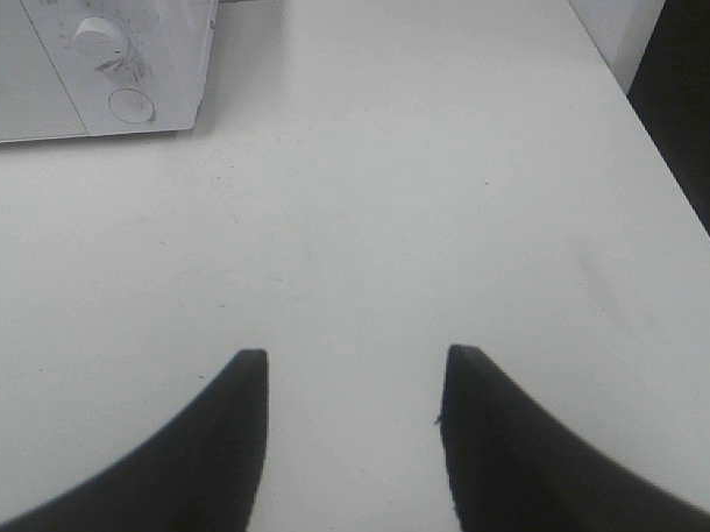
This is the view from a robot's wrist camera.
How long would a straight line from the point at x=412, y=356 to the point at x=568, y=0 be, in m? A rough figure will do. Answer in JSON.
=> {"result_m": 0.50}
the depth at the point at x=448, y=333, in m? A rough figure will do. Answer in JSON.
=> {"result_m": 0.40}
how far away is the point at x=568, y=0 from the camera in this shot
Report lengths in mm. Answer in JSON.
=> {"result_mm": 658}
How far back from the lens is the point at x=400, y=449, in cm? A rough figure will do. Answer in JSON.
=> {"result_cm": 36}
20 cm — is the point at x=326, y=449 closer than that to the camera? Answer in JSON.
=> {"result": false}
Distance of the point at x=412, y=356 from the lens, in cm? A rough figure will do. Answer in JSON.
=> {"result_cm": 39}
